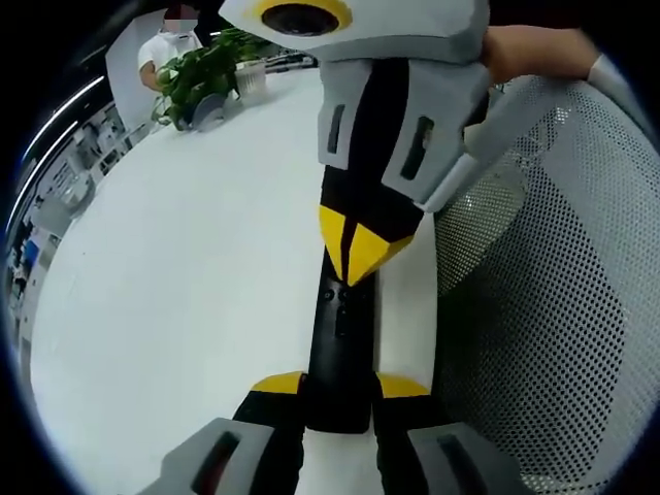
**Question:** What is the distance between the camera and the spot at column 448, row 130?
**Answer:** 61 mm

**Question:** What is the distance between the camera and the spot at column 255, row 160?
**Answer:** 263 mm

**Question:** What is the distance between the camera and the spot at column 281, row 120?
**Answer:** 348 mm

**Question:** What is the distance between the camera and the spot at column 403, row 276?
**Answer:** 162 mm

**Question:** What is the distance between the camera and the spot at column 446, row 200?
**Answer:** 82 mm

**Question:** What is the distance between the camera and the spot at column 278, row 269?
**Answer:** 169 mm

